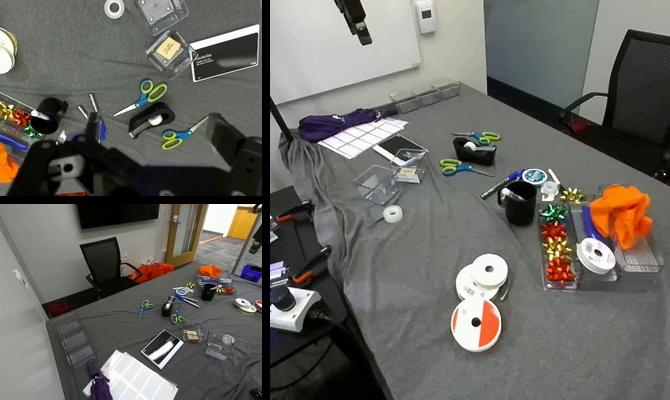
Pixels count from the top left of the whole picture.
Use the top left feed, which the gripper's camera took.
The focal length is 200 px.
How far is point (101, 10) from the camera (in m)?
0.547
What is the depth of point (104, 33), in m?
0.574
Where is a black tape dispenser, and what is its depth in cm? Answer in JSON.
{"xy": [152, 119], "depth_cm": 65.8}
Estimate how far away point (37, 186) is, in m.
0.080
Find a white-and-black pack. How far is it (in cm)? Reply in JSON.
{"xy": [227, 53], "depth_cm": 60.4}
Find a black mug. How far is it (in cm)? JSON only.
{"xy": [46, 123], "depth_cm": 63.3}
